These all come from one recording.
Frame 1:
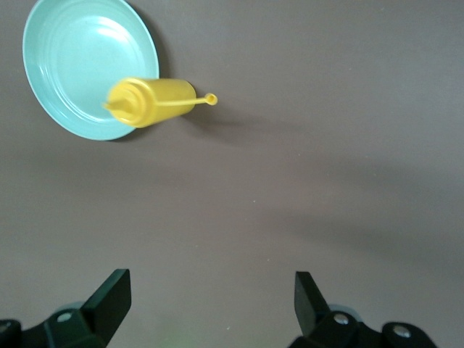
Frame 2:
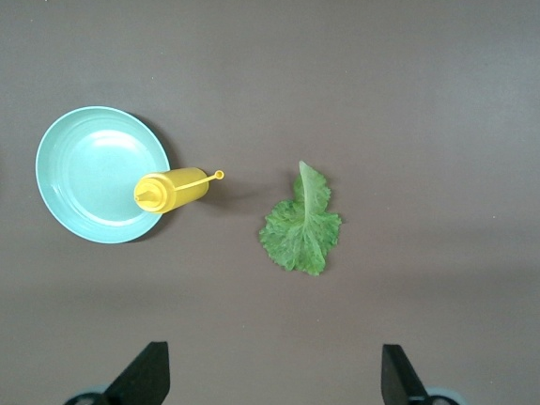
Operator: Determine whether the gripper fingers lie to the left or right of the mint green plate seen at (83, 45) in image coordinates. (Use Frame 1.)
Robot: right
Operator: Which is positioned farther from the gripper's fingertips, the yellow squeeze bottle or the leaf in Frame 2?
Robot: the leaf
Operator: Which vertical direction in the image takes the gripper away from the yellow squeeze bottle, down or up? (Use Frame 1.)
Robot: down
